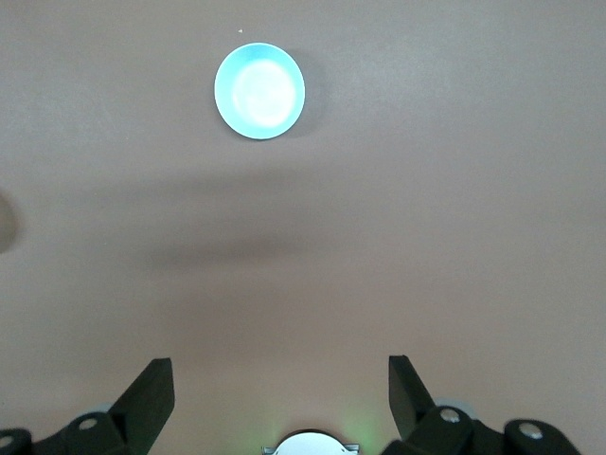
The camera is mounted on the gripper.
Report the depth value at the blue bowl. Use centimetres. Answer 'null' if you can't see it.
Answer: 51.8 cm
Work out how far the surface at 337,258 is from the camera's viewpoint. Use centimetres.
Answer: 58.1 cm
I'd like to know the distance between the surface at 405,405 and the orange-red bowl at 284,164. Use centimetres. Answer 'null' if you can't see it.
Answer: null
